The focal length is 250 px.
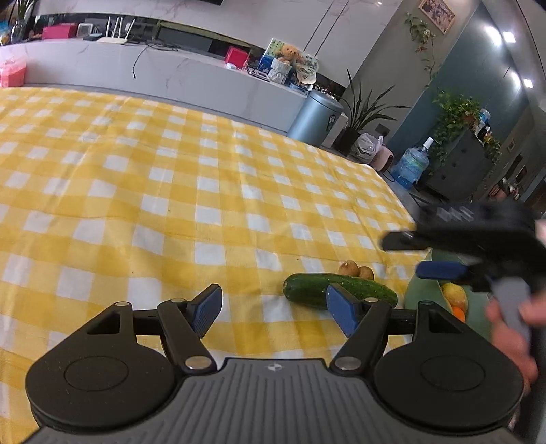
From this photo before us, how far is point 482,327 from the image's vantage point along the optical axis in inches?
11.31

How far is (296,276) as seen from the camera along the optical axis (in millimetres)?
240

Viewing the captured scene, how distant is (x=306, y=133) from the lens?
1.552 meters

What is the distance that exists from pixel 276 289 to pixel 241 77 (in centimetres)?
152.4

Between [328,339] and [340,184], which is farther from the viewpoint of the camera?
[340,184]

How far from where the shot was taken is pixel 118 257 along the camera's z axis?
18.8 cm

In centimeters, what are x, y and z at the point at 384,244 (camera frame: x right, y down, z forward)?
(8.8, 1.3, 19.1)

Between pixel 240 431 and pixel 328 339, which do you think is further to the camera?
pixel 328 339

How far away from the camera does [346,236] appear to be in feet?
1.234

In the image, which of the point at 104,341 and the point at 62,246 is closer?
the point at 104,341

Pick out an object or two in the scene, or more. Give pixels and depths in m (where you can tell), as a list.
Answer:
- yellow checked tablecloth (205, 191): 0.304 m
- long white counter (153, 73): 1.199 m
- water bottle (409, 167)
- grey bin (316, 118): 1.476 m
- green cucumber (317, 288): 0.234 m

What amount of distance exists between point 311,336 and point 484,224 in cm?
18.0

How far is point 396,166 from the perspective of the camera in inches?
90.08

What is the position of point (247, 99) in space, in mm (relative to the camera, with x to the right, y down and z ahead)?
(-173, -835, 1499)

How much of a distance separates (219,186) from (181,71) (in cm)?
137.8

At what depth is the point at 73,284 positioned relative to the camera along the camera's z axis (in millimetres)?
153

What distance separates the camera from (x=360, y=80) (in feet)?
5.786

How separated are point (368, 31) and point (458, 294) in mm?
2022
